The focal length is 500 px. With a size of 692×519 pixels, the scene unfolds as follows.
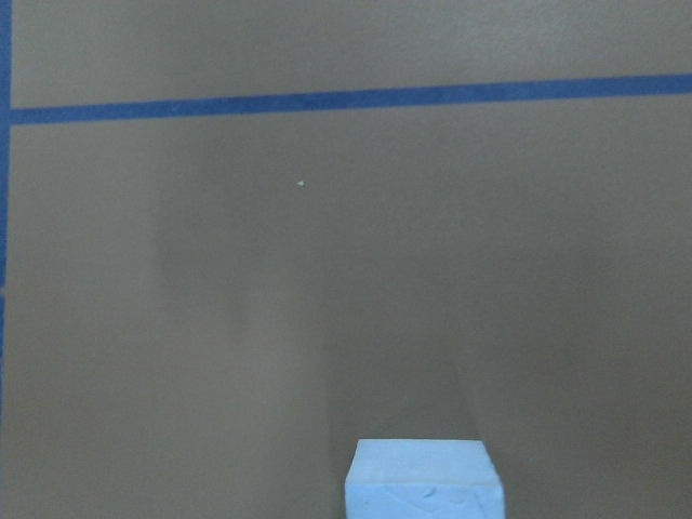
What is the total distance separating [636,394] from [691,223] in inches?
3.60

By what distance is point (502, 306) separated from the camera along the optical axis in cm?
26.4

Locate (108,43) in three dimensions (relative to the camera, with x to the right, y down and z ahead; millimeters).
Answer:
(-144, -130, 302)

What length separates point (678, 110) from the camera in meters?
0.256

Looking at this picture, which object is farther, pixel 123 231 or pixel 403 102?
pixel 123 231

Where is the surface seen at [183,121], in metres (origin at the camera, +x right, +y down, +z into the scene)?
(-0.096, -0.080, 0.293)

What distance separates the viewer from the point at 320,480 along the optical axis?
27.3 centimetres

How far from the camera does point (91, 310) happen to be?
0.297 m

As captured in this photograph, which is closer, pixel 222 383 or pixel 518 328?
pixel 518 328

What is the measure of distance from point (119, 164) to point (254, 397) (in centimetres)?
15.9

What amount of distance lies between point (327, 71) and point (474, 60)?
0.267 feet

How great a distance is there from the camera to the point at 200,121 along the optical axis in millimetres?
292

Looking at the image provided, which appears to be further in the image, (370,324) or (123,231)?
(123,231)

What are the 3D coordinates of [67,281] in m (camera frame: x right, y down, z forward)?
(-0.168, 0.015, 0.300)

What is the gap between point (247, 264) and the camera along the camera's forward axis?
0.284 meters

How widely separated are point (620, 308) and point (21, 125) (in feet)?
1.190

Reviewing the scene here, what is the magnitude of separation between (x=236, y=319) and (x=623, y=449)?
0.215m

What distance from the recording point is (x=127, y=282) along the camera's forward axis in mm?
294

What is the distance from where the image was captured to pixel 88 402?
0.295 m

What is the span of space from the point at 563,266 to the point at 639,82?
4.07 inches

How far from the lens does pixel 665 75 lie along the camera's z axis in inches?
10.13
